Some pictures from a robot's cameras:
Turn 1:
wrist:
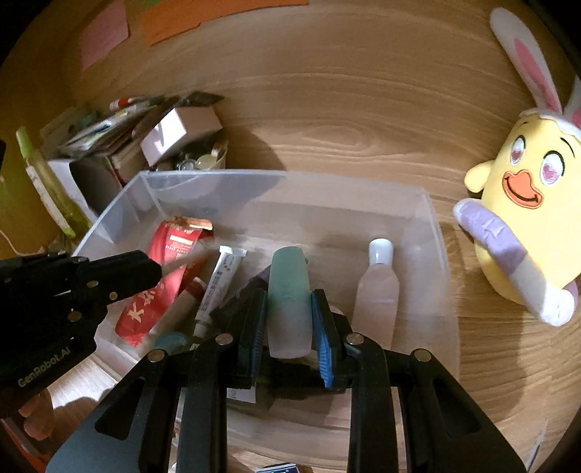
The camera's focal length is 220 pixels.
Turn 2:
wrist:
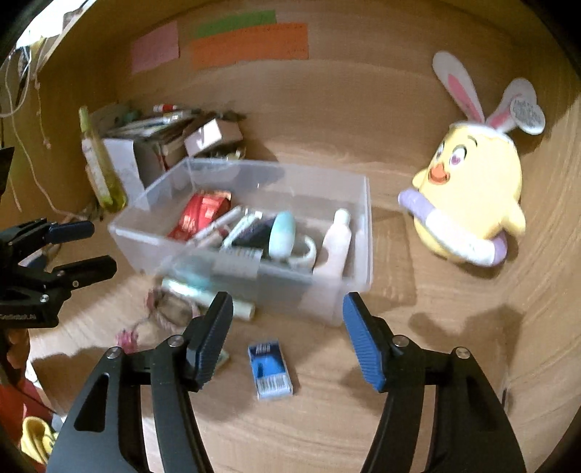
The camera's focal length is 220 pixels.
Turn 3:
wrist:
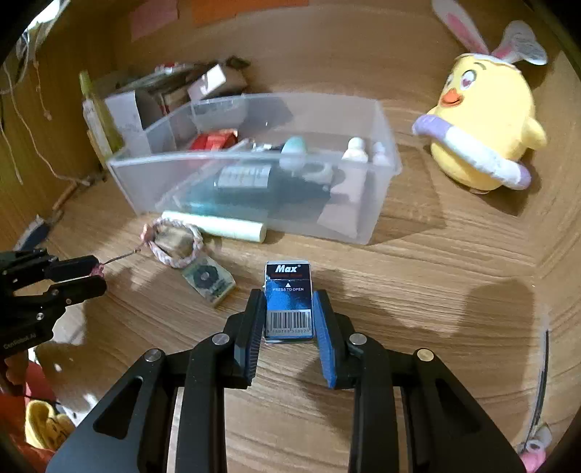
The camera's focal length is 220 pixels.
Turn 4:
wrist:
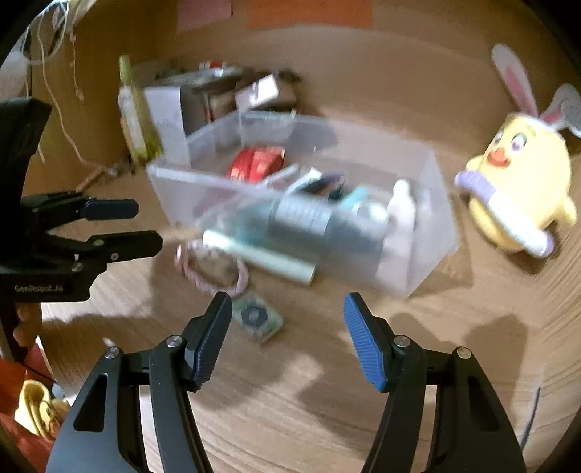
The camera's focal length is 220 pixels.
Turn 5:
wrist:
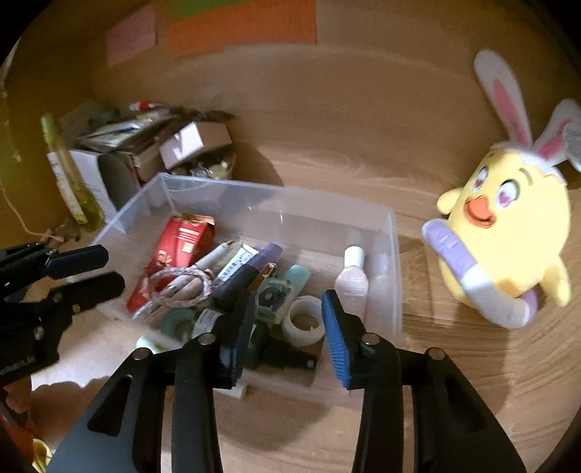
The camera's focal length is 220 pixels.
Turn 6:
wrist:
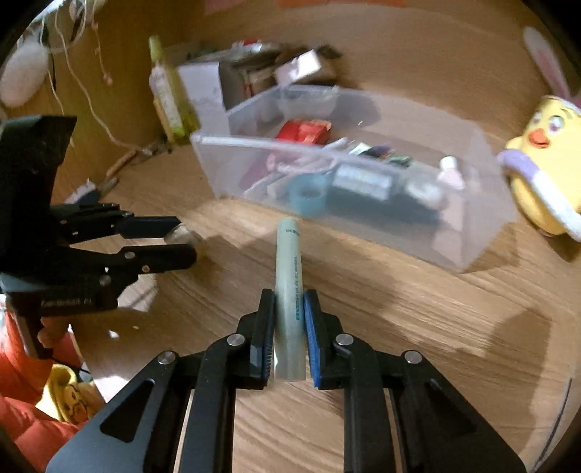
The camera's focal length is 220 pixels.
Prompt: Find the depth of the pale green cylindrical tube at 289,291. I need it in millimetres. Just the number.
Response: 118

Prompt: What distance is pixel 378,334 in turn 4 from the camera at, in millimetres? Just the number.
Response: 77

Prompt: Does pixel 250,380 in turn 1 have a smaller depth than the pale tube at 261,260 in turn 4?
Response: yes

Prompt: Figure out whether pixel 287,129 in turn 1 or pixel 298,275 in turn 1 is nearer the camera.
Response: pixel 298,275 in turn 1

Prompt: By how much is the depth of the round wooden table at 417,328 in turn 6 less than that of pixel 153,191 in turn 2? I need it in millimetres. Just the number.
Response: 119

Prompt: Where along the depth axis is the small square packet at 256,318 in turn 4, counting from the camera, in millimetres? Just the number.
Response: 149

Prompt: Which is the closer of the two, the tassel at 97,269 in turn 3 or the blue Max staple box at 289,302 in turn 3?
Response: blue Max staple box

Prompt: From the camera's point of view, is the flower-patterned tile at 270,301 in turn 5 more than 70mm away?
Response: yes

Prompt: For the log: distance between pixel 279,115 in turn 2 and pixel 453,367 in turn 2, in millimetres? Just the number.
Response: 374

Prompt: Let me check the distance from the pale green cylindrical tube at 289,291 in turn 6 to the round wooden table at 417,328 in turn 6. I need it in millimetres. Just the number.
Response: 94

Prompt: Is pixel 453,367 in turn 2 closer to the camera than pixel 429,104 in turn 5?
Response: yes

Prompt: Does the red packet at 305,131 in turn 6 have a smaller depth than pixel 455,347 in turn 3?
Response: no

